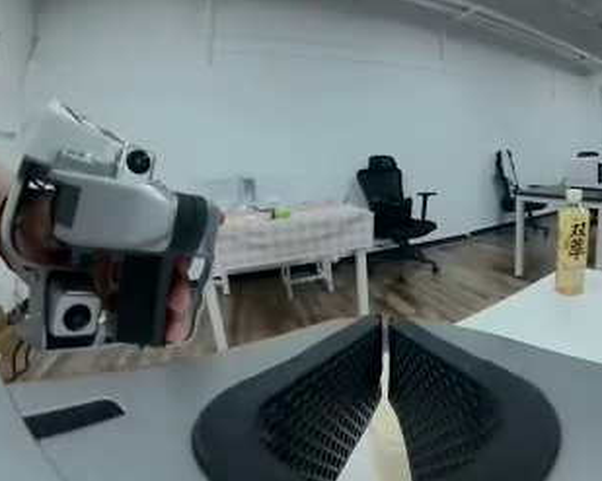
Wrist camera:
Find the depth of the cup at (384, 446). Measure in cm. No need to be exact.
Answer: I'd estimate 28 centimetres.
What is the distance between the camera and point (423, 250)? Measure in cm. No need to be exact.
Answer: The camera is 306 centimetres from point (423, 250).
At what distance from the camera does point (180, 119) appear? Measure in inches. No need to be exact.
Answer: It's roughly 94 inches from the lens.
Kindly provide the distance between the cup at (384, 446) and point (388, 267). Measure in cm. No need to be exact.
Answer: Roughly 255 centimetres in a straight line.
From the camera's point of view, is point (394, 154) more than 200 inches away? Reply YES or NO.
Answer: NO
